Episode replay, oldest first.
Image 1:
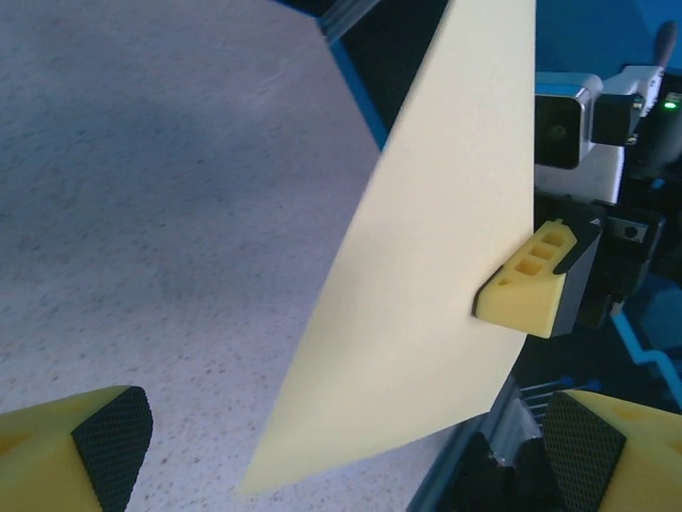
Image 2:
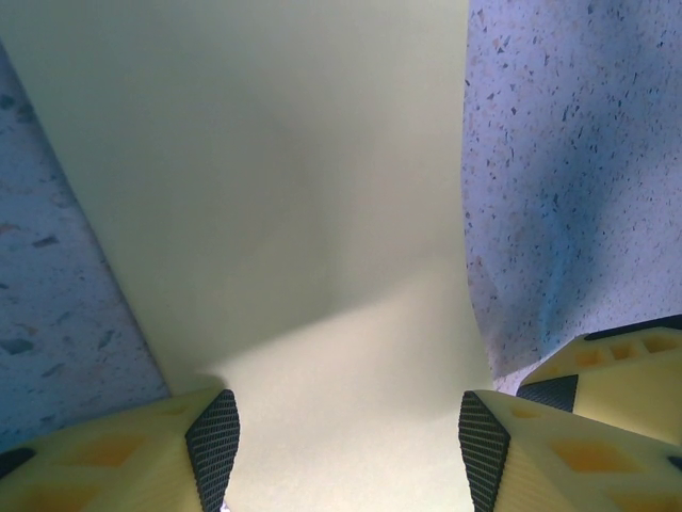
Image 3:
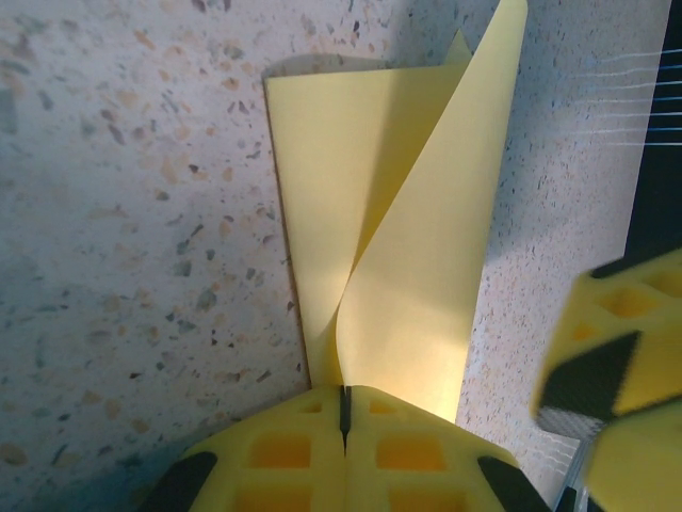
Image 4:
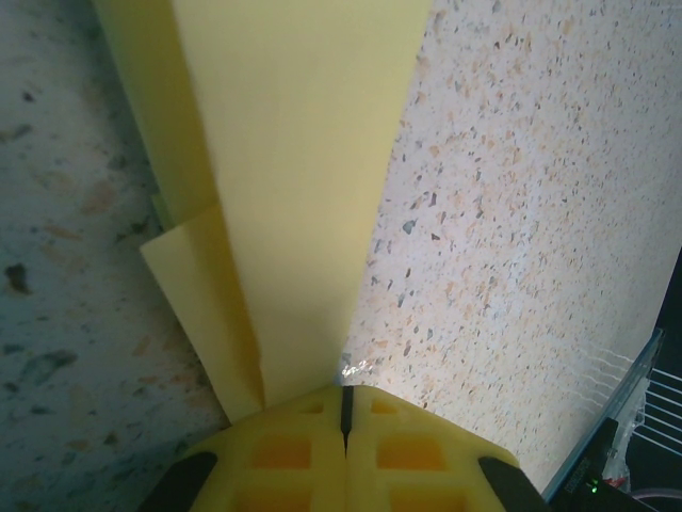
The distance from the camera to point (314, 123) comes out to 6.1 cm.
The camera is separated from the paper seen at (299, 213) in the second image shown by 9.3 cm.
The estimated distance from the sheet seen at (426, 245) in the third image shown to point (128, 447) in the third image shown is 7.6 cm.
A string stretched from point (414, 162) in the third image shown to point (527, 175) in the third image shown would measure 10.2 cm.
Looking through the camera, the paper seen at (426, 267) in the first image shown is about 14.7 cm away.
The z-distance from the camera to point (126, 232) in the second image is 7.3 cm.
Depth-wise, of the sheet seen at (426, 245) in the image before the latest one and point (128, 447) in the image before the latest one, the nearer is point (128, 447) in the image before the latest one.
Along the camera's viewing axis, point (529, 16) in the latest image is 10.6 cm out.
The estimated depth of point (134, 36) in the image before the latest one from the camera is 5.2 cm.
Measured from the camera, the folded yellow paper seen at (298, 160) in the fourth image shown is 6.1 cm away.
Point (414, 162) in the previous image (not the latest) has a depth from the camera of 9.6 cm.
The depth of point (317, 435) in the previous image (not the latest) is 6.8 cm.
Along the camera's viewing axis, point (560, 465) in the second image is 5.9 cm out.
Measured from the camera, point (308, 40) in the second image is 8.5 cm away.
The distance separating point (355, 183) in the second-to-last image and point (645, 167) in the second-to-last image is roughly 62.2 cm.
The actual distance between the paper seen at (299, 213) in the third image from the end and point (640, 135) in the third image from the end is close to 19.6 cm.
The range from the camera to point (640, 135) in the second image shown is 20.2 cm.
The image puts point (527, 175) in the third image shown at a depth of 17.6 cm.
